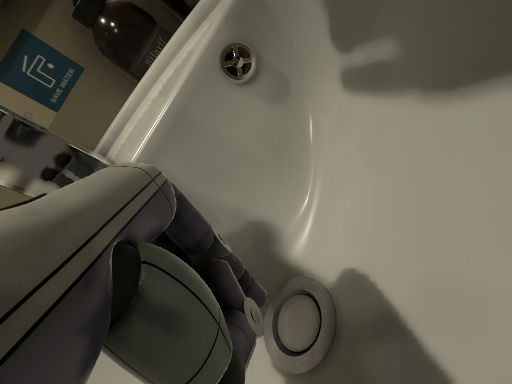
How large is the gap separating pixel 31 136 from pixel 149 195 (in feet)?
0.542

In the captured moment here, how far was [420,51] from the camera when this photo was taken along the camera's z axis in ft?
0.574

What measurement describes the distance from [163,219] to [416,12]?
0.170 metres

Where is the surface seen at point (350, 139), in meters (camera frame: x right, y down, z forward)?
(0.067, -0.037, 0.222)

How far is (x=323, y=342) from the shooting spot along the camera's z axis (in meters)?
0.190

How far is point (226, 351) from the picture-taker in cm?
9.2

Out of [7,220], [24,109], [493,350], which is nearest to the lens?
[7,220]

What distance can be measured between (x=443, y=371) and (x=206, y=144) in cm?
18.5

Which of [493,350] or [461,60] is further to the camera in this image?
[461,60]

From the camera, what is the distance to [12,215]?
6.5 cm

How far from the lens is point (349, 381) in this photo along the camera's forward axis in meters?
0.171

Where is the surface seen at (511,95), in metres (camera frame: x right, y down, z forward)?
(0.115, -0.043, 0.141)

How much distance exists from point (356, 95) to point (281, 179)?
8.0 centimetres

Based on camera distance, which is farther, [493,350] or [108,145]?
[108,145]

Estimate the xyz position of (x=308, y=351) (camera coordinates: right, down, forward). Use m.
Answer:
(0.033, 0.099, 0.195)

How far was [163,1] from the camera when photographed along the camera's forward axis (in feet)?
1.086

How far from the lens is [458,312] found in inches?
5.68

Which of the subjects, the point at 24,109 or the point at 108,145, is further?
the point at 24,109

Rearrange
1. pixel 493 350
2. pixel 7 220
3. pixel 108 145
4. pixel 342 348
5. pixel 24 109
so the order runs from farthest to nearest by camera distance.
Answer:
pixel 24 109 > pixel 108 145 > pixel 342 348 > pixel 493 350 > pixel 7 220

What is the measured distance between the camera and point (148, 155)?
0.689 ft

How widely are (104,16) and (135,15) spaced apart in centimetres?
2.7

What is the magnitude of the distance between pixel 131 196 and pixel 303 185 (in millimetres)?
166

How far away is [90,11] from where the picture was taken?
0.288 metres
